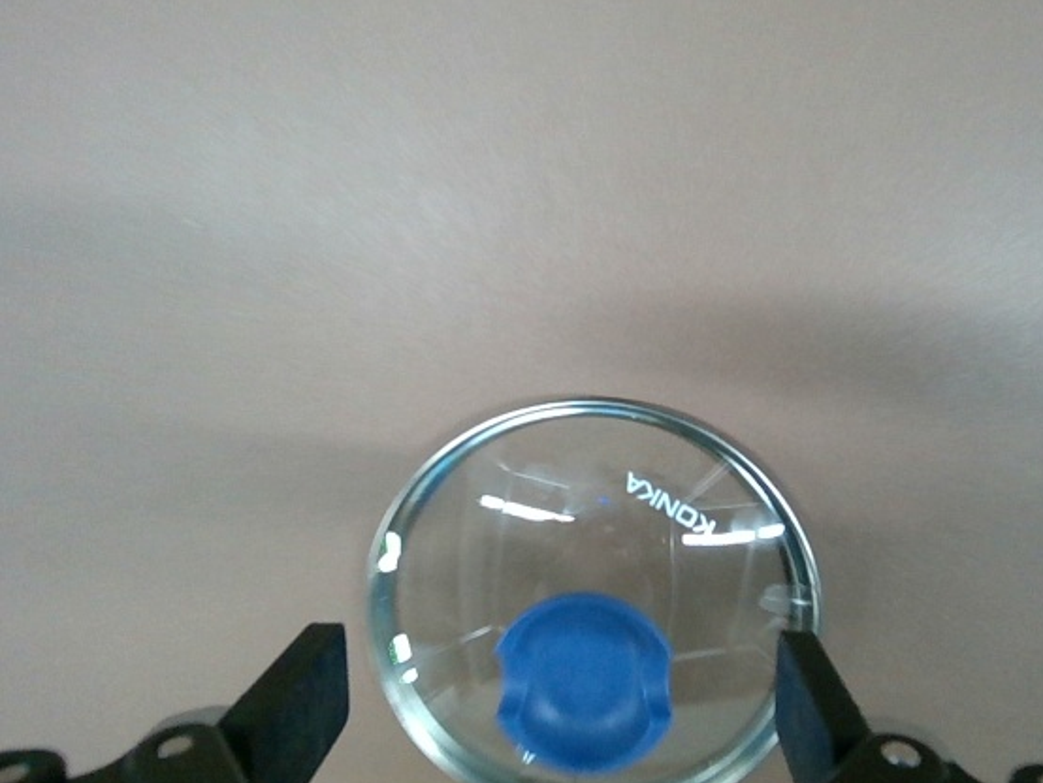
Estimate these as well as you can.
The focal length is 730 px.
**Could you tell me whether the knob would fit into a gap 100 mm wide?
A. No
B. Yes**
B

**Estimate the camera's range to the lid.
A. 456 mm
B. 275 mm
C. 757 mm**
B

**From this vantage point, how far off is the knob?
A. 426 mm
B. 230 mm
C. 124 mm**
B

